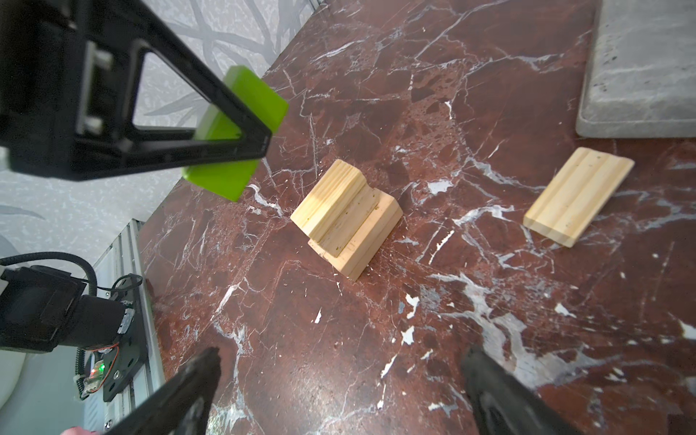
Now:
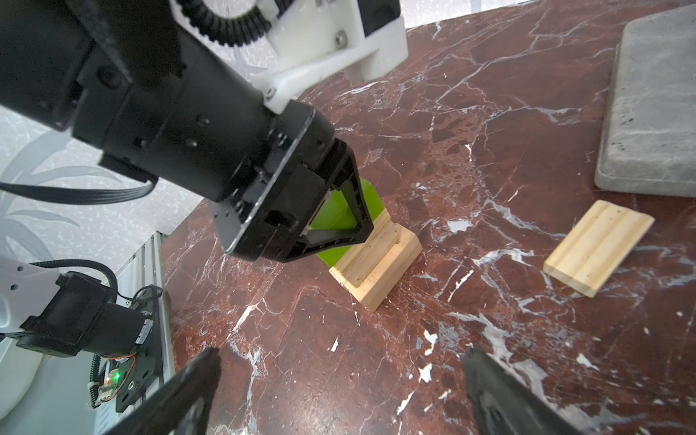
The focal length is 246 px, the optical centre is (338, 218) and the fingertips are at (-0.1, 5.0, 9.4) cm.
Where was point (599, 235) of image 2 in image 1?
[579, 184]
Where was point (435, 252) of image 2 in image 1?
[415, 216]
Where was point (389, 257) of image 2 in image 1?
[368, 224]
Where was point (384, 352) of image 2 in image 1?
[367, 319]
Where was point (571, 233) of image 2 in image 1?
[551, 184]
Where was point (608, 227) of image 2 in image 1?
[588, 174]
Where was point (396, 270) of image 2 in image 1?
[376, 236]
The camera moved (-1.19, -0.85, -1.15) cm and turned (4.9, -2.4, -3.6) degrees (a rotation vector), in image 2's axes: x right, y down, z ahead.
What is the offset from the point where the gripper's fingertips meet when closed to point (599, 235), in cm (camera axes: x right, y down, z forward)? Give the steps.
Match in image 1: (579, 184)
Lens distortion: small, but non-square pixels can throw off triangulation
Depth by eye: about 16.4 cm
Right of the camera = (x - centre x) * depth / focal length = (599 - 338) * 16.4 / 246 = 17.4 cm
Down from the camera = (y - centre y) * depth / focal length = (235 - 218) * 16.4 / 246 = 1.1 cm
Offset = (right, down, depth) - fingertips = (17.4, 1.1, 16.4) - (-0.1, 5.0, 9.4) = (17.5, -3.9, 7.0) cm
Between the fingers? no
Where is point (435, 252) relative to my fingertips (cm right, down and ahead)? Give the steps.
Match in image 1: (415, 216)
Lens distortion: small, but non-square pixels can throw off triangulation
Depth by eye: about 23.2 cm
Right of the camera: about 9.1 cm
Down from the camera: about 3.0 cm
Offset = (right, down, depth) - fingertips = (9.1, 3.0, 23.2) - (-0.1, 5.0, 9.4) = (9.2, -2.0, 13.8) cm
Between the fingers? no
